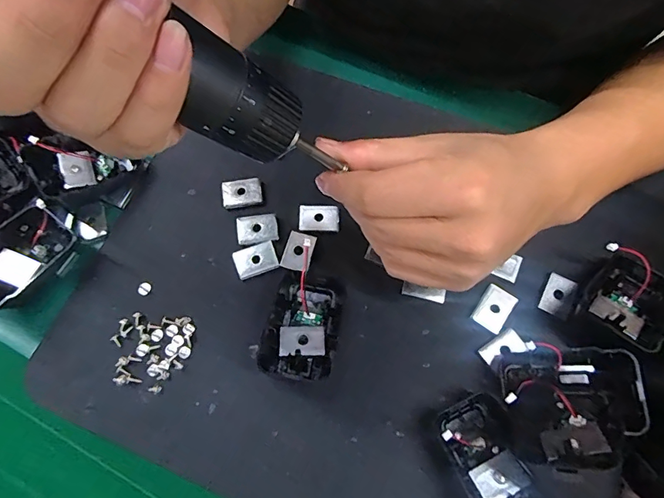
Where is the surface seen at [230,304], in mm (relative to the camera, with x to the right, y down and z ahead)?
(-69, 38, 292)

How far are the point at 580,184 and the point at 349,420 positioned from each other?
18.7cm

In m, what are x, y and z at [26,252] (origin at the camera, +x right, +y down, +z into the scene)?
(-0.212, 0.003, 0.296)

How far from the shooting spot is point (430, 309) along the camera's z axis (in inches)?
11.38

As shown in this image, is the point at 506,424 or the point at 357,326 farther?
the point at 357,326

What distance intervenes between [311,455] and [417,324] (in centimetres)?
10.4

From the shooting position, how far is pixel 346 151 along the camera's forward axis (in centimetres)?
21.8

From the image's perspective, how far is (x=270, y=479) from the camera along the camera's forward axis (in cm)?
25.8

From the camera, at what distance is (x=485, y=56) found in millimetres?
308

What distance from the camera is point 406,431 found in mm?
267

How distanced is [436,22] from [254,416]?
28.2 centimetres

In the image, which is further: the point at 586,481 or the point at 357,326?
the point at 357,326

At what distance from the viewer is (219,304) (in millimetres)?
292

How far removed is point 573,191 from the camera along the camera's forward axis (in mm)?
233

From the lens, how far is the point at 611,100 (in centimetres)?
25.5

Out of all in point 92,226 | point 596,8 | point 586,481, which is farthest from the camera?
point 92,226

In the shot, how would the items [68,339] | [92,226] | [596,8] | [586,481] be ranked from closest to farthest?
[586,481], [596,8], [68,339], [92,226]

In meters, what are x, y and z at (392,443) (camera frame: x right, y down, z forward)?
(0.036, 0.117, 0.264)

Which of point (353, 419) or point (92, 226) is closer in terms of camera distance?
point (353, 419)

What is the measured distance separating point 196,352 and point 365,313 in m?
0.113

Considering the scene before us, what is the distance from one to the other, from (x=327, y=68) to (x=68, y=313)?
27.1 cm

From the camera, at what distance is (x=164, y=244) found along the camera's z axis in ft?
1.007

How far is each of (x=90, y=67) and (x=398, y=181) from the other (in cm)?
12.3
